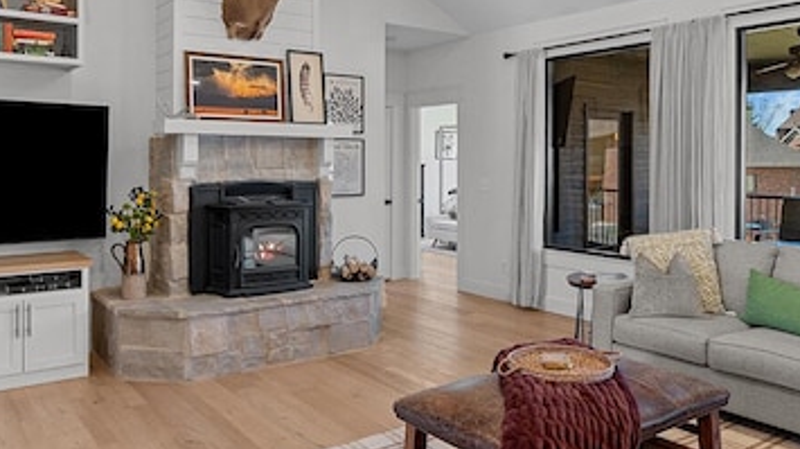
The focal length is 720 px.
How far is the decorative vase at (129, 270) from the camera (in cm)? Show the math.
Edges: (128, 240), (130, 300)
True size ≈ 38.6 cm
Apparent size = √((130 − 128)² + (300 − 240)²) = 60 px
Depth = focal length × true size ÷ apparent size = 720 × 38.6 ÷ 60 = 463.2 cm
